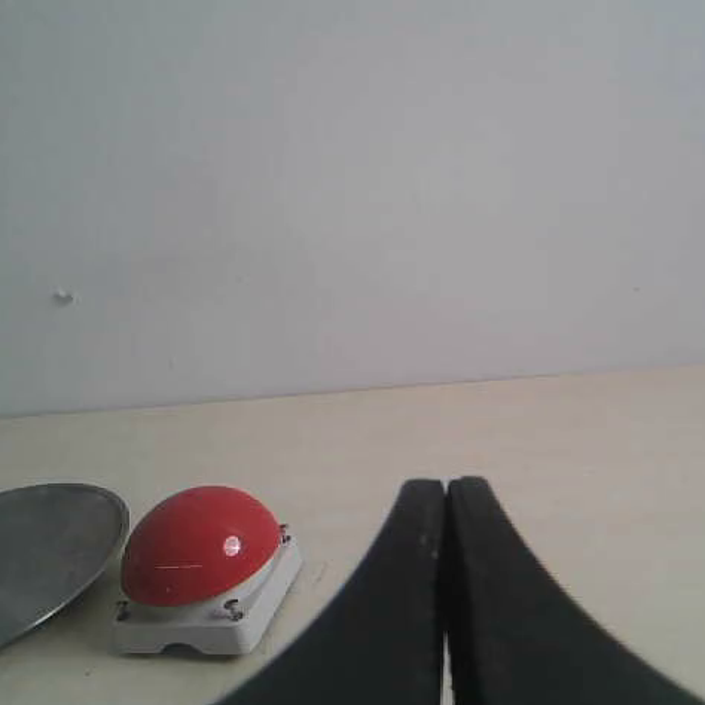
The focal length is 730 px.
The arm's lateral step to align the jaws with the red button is 12.8 cm to the left.
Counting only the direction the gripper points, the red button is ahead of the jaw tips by 24.6 cm.
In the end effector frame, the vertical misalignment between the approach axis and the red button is 18.1 cm down.
